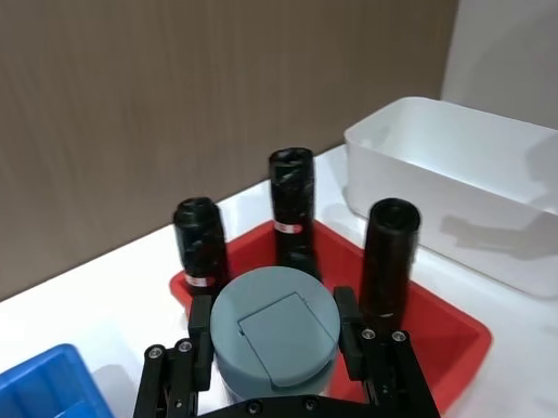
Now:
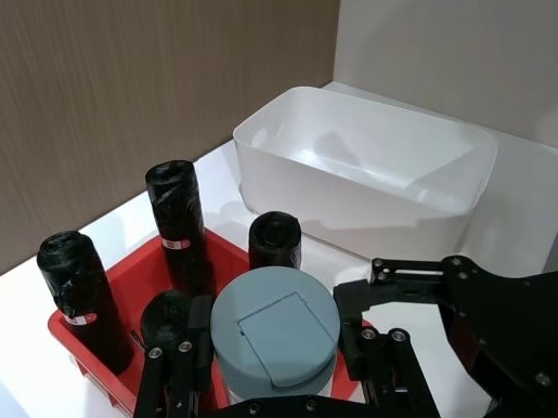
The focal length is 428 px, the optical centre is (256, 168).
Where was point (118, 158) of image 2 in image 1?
[233, 151]
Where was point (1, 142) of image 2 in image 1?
[140, 124]
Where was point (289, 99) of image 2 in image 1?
[400, 108]
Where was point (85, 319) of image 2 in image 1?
[205, 282]
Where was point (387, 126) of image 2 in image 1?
[505, 139]
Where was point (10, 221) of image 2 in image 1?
[137, 196]
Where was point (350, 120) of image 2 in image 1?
[464, 132]
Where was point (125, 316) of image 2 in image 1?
hidden
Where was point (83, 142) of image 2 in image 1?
[205, 132]
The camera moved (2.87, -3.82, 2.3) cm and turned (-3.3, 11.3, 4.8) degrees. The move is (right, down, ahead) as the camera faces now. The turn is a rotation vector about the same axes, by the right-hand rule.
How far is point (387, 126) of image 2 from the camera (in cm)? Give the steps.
Same point in image 1: (505, 139)
Lens distortion: small
Corrected for the turn = (505, 139) rotated by (3.3, -11.3, -4.8) degrees = (400, 102)
Parallax in y = 102 − 126 = -24 px
Pixels from centre = 102 − 168 = -66 px
Depth = (focal length × move down − pixels from centre × move ahead) ÷ parallax = (428 × (-3.82) − (-66) × 2.3) ÷ (-24) = (-1634.96 − (-151.8)) ÷ (-24) = -1483.16 ÷ (-24) = 61.8 cm
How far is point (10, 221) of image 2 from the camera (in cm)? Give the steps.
Same point in image 1: (137, 196)
Lens distortion: small
Corrected for the turn = (137, 196) rotated by (3.3, -11.3, -4.8) degrees = (42, 187)
Parallax in y = 187 − 221 = -34 px
Pixels from centre = 187 − 168 = 19 px
Depth = (focal length × move down − pixels from centre × move ahead) ÷ parallax = (428 × (-3.82) − 19 × 2.3) ÷ (-34) = (-1634.96 − 43.7) ÷ (-34) = -1678.66 ÷ (-34) = 49.4 cm
